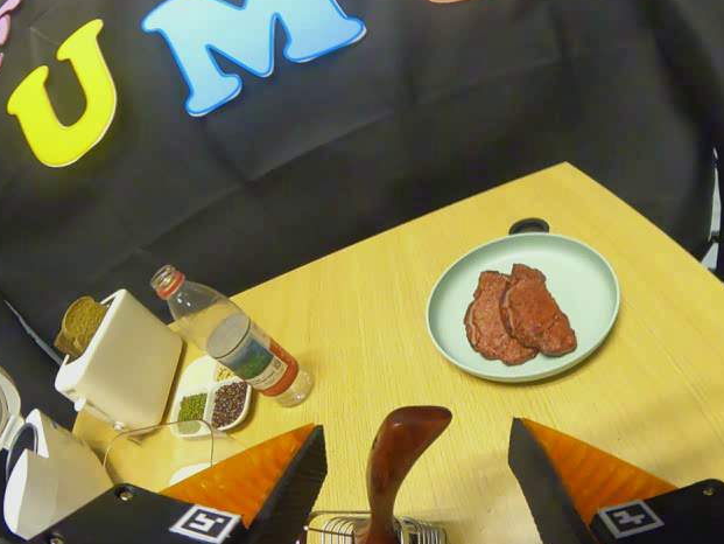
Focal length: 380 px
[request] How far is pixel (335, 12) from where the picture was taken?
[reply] 48 cm.
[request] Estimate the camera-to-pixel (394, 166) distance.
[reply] 62 cm.
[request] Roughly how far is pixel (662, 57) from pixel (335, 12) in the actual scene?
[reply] 61 cm.
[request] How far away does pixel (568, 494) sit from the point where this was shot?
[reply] 8 cm.
